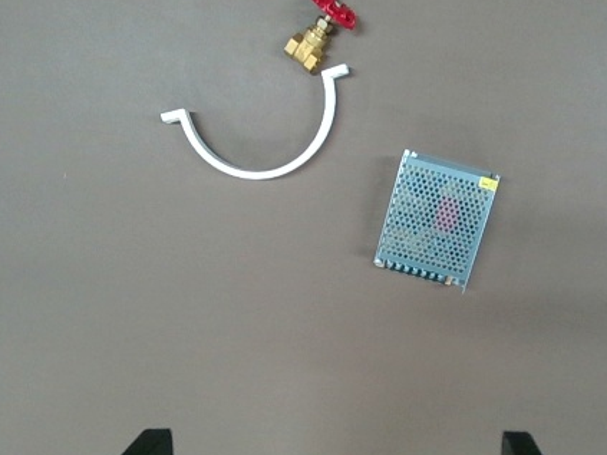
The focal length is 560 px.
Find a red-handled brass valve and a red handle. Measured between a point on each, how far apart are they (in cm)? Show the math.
Red-handled brass valve: pixel (304, 48), depth ~ 55.4 cm
Red handle: pixel (325, 0), depth ~ 53.4 cm
Offset across the image ~ 4.4 cm
Depth offset = 55.4 - 53.4 = 2.0 cm
Distance = sqrt(offset across the image**2 + depth offset**2) = sqrt(4.4**2 + 2.0**2) = 4.8 cm
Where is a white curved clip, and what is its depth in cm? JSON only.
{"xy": [174, 116], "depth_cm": 57.1}
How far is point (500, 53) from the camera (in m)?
0.575
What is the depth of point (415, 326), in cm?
63.7
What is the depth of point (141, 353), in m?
0.648
